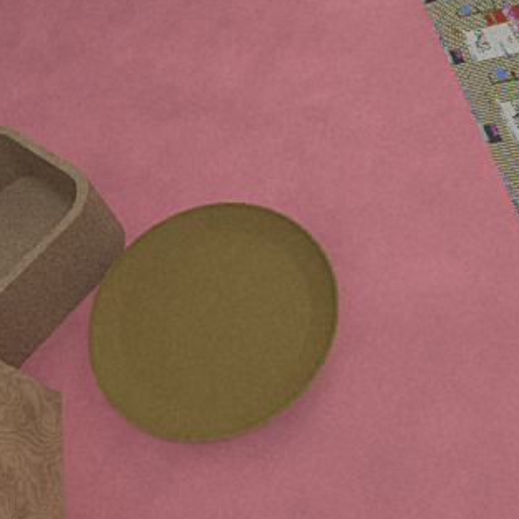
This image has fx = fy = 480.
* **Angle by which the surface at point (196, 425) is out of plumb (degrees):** 64
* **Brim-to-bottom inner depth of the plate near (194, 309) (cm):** 0.8
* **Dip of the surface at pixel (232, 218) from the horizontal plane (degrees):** 27
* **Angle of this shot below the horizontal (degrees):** 57
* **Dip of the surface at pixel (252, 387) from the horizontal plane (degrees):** 1
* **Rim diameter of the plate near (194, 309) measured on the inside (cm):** 13.4
